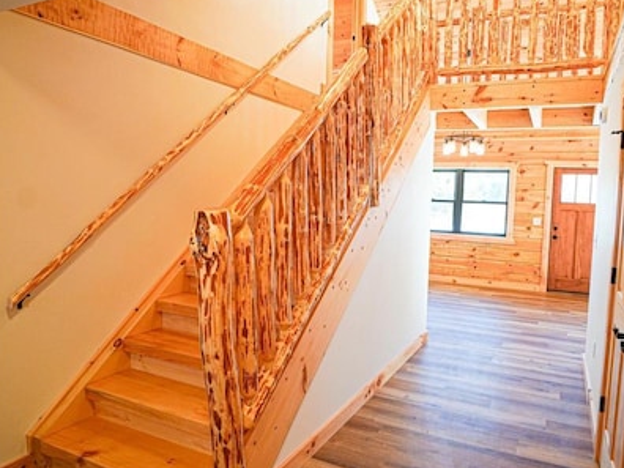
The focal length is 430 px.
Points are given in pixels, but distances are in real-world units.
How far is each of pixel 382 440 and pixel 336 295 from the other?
982mm

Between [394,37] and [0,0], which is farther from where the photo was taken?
[394,37]

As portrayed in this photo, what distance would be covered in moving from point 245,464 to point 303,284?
829mm

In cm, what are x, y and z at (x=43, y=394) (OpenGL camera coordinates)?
(-137, -84, -244)

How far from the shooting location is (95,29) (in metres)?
2.54

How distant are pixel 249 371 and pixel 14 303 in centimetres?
125

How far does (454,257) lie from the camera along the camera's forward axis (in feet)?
25.3

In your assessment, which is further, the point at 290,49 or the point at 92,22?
the point at 290,49

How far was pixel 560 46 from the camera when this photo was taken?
366cm

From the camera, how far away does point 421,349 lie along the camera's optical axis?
4.23 meters

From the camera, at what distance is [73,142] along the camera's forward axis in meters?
2.49

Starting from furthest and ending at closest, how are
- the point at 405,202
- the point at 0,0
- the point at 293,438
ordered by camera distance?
the point at 405,202
the point at 293,438
the point at 0,0

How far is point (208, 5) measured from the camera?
324 cm

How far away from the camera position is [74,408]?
8.23ft

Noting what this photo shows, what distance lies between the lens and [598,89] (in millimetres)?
3452

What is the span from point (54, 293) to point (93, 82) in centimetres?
116

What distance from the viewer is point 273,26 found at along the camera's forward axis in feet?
12.6

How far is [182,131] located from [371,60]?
1379 mm

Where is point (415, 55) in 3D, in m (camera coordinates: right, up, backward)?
(0.85, 1.43, -3.40)

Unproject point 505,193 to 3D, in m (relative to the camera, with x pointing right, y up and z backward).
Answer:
(3.48, 0.73, -7.34)

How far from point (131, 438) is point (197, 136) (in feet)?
6.21

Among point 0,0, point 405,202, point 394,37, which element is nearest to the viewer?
point 0,0
